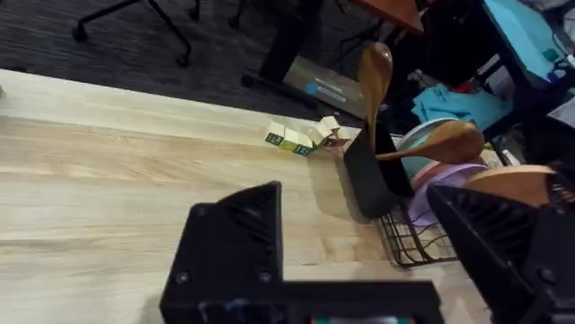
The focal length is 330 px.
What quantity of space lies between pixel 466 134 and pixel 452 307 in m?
0.342

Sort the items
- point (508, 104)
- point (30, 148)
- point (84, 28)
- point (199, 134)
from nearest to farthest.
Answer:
point (30, 148) < point (199, 134) < point (84, 28) < point (508, 104)

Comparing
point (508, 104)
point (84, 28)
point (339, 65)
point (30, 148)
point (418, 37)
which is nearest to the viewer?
point (30, 148)

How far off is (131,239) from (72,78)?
147.8cm

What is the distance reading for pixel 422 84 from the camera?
2.268 metres

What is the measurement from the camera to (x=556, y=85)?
1364mm

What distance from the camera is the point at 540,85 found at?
1495 millimetres

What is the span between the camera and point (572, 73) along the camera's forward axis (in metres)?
1.305

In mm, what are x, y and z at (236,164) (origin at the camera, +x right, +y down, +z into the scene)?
(-87, -2, 590)

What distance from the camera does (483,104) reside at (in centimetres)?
195.8

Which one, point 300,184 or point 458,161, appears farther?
point 300,184

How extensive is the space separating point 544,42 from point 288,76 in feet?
5.057

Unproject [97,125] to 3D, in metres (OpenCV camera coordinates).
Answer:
(-0.298, -0.063, 0.521)

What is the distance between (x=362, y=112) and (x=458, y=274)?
164.9cm

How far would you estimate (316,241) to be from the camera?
0.570 metres

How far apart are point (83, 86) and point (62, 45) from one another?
1.432m

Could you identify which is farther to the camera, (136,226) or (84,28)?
(84,28)

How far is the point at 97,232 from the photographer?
1.438 feet

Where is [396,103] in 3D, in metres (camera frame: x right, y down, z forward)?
(0.757, -0.416, 2.218)

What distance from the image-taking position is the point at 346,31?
9.673 ft

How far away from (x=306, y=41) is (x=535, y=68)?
152.7cm

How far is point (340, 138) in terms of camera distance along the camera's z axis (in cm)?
69.9
